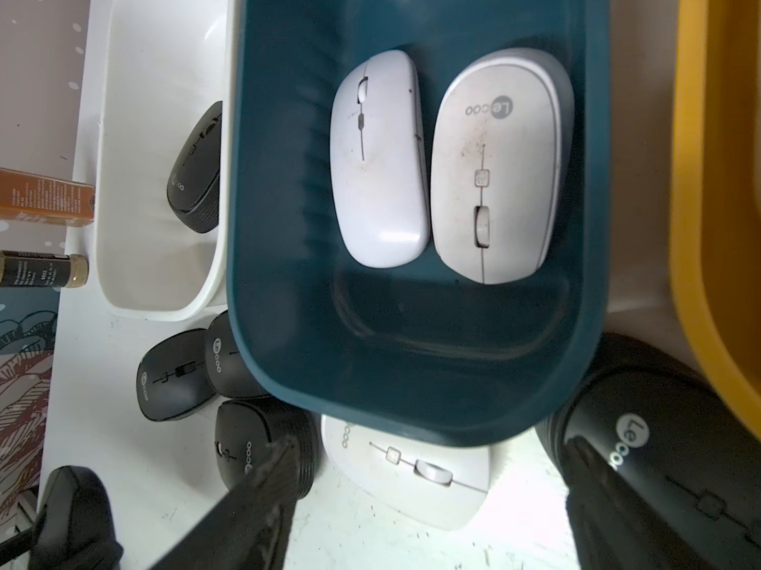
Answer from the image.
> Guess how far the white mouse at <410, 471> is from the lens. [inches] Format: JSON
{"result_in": 6.3}
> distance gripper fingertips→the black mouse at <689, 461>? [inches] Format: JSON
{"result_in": 3.2}
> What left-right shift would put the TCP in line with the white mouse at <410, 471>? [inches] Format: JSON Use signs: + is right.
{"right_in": -0.4}
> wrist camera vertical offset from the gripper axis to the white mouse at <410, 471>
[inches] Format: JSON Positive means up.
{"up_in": -2.6}
